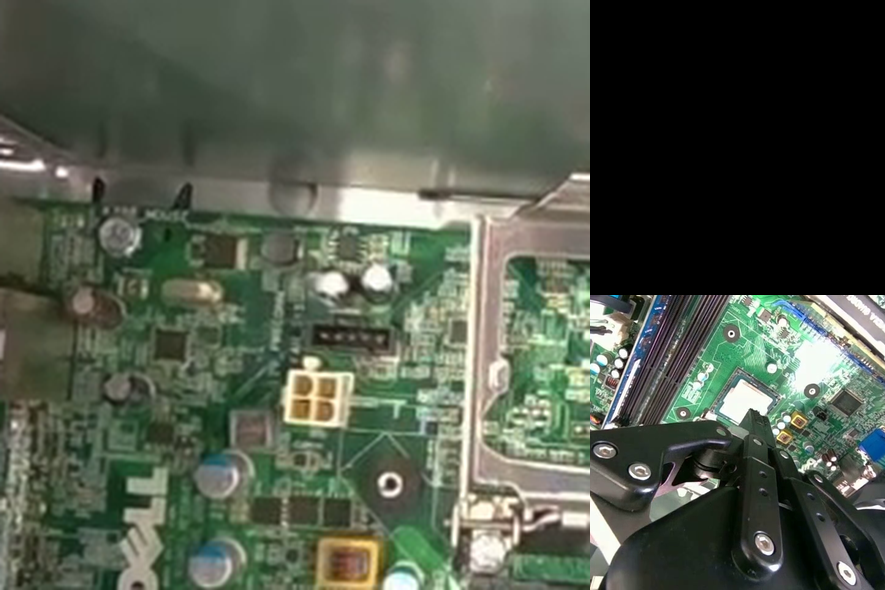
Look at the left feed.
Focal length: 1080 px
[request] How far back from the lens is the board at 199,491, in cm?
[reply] 20.5 cm
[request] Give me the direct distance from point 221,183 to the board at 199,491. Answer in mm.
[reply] 62 mm
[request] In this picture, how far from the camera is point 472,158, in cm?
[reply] 18.4 cm
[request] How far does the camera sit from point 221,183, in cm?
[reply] 22.7 cm
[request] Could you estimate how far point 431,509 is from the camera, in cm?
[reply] 20.5 cm
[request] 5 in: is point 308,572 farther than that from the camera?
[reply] yes
